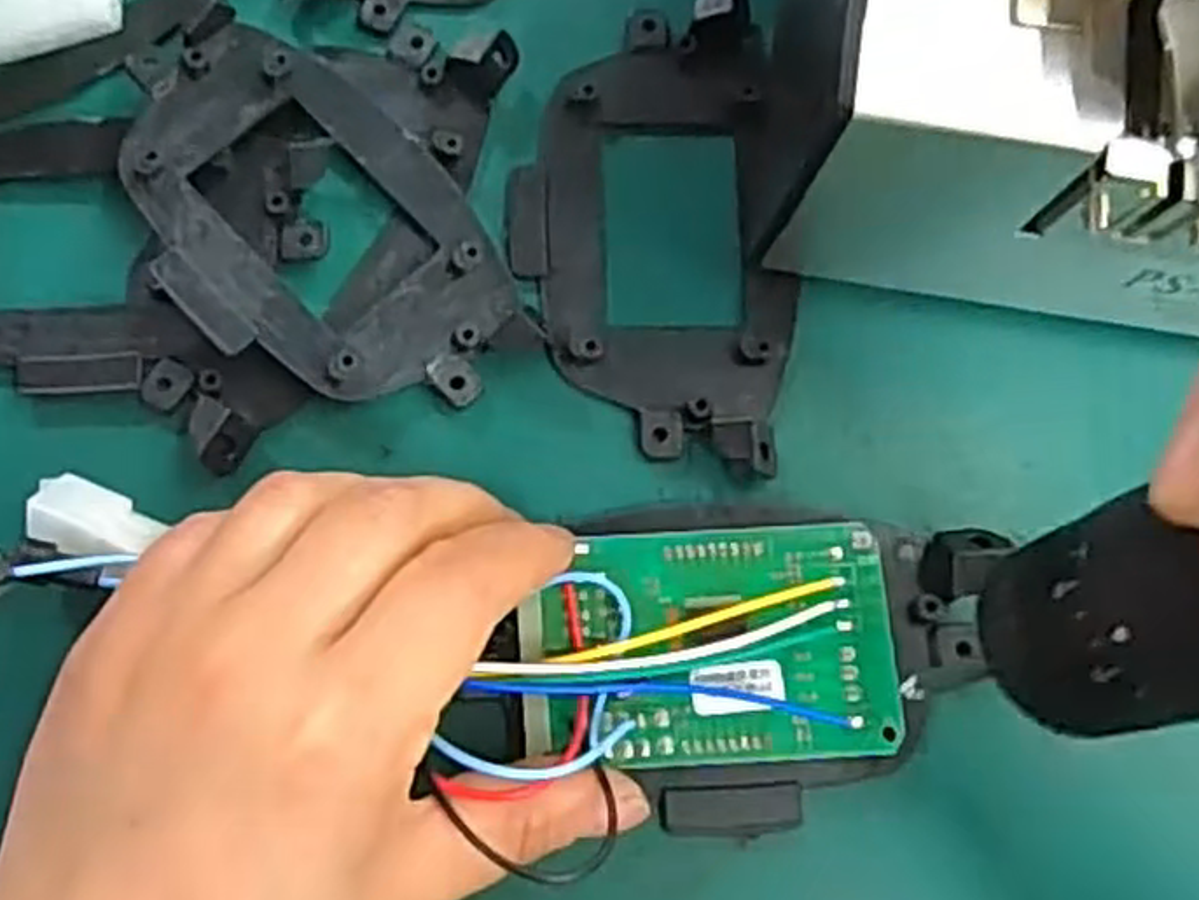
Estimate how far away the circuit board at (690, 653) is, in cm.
25.1
